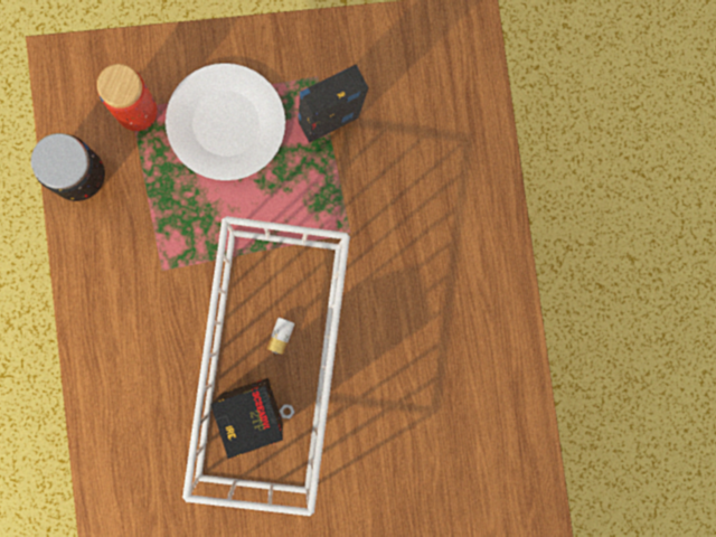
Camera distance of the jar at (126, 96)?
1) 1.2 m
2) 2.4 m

1)

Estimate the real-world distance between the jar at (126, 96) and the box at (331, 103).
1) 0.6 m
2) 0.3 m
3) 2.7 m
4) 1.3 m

2)

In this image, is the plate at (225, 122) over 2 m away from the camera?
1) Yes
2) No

2)

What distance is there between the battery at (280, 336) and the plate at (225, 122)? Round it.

0.3 m

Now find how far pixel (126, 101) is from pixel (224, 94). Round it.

0.2 m

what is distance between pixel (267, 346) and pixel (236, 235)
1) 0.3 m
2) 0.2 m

2)

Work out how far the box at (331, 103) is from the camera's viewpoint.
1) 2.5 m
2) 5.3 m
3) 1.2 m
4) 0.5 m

3)

